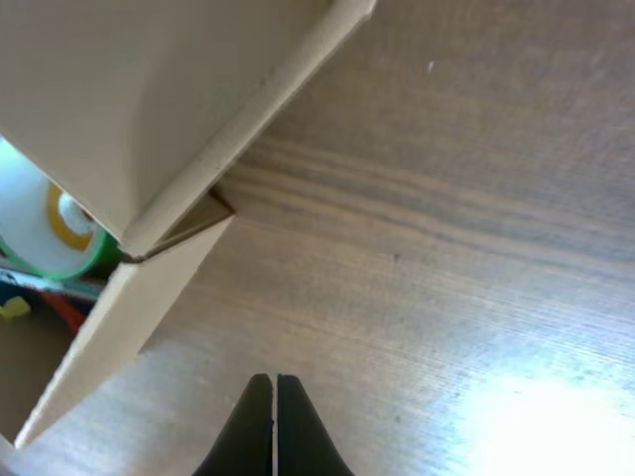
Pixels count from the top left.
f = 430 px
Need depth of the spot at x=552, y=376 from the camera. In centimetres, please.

Approx. 23.5 cm.

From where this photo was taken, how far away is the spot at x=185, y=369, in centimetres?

Approx. 28.5 cm.

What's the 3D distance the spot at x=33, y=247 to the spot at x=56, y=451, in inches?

Approx. 8.0 in.

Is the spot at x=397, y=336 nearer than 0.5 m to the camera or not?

Yes.

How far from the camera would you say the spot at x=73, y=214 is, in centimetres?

Approx. 25.4 cm.

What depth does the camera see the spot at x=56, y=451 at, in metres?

Approx. 0.336 m.

